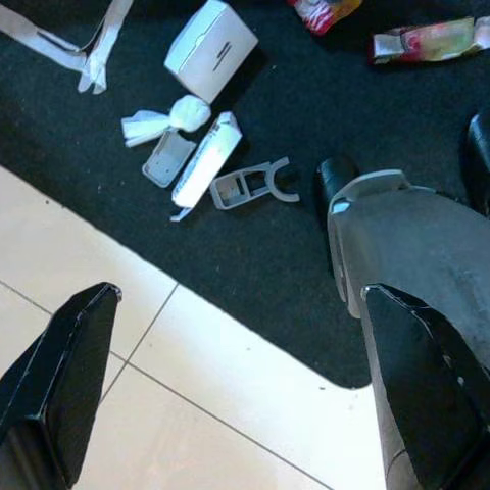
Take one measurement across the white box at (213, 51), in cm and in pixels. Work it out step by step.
True size ≈ 8.9 cm
Edge pixels: (183, 28), (237, 70)
Size in pixels = √((237 - 183)² + (70 - 28)²) = 68 px
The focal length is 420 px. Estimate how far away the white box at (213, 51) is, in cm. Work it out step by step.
Depth = focal length · true size / size in pixels = 420 · 8.9 / 68 = 55.0 cm
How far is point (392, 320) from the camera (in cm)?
9.9
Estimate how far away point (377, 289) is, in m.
0.112
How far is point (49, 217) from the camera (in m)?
0.660
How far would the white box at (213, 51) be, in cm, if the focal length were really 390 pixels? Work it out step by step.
Depth = focal length · true size / size in pixels = 390 · 8.9 / 68 = 51.0 cm
